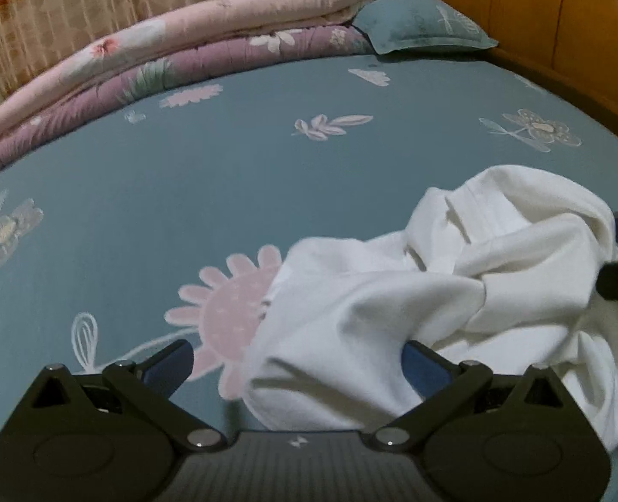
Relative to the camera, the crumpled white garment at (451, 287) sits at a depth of 118 mm.
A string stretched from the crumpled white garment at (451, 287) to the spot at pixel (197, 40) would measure 859 mm.
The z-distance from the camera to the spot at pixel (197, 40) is 663 mm.
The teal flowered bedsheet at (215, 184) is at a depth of 344 mm.
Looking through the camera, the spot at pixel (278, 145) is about 397 mm away.
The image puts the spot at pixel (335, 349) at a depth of 116 mm.
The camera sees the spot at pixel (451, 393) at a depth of 75 mm.
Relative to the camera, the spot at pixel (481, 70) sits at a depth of 688 mm.
